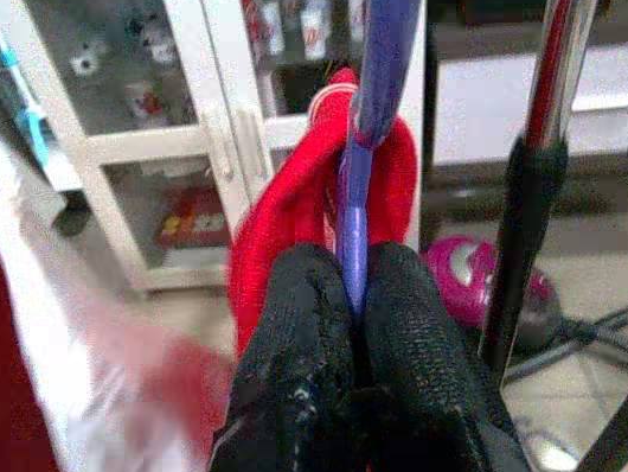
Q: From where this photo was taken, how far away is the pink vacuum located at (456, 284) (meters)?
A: 0.925 m
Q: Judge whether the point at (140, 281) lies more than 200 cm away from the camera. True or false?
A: False
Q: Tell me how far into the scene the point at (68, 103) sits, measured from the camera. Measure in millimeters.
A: 853 mm
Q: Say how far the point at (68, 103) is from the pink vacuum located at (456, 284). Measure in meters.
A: 0.791 m
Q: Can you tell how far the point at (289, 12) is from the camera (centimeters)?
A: 80.5 cm
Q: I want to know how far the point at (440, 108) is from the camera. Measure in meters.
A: 0.852 m
